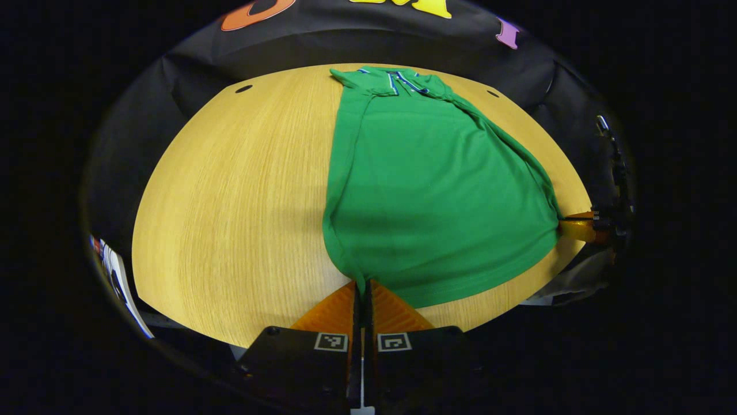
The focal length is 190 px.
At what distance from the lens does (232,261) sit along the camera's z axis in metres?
0.132

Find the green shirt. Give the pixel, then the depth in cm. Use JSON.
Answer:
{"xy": [437, 190], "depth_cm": 17.5}

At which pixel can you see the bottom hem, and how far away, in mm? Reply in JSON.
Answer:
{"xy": [460, 285], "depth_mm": 134}

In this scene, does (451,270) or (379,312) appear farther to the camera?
(451,270)

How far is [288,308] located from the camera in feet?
0.395

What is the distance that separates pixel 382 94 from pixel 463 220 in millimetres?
271

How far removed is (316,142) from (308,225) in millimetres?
118

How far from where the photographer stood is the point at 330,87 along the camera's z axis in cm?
28.9

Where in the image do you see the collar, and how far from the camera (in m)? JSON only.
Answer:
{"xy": [403, 83], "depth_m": 0.310}

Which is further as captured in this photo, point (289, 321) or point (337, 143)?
point (337, 143)

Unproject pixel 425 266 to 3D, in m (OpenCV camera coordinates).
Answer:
(0.048, 0.052, 0.140)

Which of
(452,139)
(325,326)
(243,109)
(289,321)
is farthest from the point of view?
(243,109)

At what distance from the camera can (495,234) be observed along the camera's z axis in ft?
0.506

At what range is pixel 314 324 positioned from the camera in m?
0.081

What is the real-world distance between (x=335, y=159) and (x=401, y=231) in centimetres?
10.9

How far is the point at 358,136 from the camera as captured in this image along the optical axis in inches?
8.14

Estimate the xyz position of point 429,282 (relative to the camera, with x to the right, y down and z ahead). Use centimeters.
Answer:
(5.2, 6.8, 13.5)

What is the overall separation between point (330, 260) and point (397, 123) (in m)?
0.211

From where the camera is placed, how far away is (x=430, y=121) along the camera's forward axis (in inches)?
9.24

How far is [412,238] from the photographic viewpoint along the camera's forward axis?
0.150m
